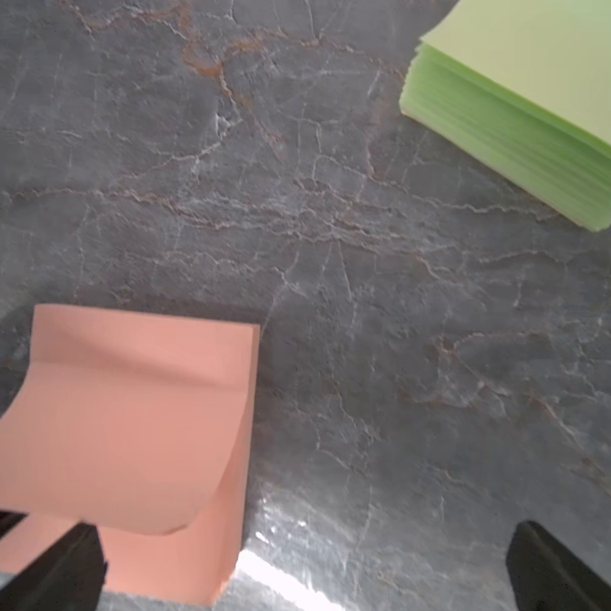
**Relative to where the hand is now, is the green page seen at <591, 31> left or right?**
Right, judging by the image.

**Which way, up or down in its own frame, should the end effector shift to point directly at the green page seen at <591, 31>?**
It's up.

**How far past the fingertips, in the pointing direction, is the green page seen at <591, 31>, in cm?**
About 9.6 centimeters, forward only.

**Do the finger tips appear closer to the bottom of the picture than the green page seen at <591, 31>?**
Yes.

